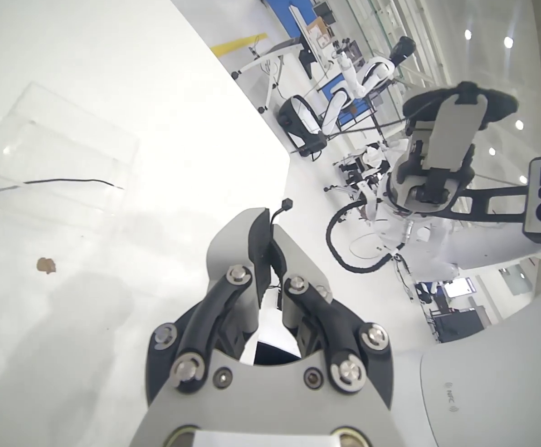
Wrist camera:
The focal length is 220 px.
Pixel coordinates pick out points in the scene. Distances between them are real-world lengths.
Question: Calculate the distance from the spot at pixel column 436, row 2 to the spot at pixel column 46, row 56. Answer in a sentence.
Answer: Going straight from the spot at pixel column 436, row 2 to the spot at pixel column 46, row 56 covers 6088 mm.

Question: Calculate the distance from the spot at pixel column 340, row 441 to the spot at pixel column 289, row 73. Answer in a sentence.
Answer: Going straight from the spot at pixel column 340, row 441 to the spot at pixel column 289, row 73 covers 4518 mm.

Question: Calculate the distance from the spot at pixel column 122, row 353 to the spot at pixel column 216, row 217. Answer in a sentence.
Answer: Going straight from the spot at pixel column 122, row 353 to the spot at pixel column 216, row 217 covers 200 mm.

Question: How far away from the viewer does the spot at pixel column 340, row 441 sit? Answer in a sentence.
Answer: The distance from the camera to the spot at pixel column 340, row 441 comes out to 48 mm.

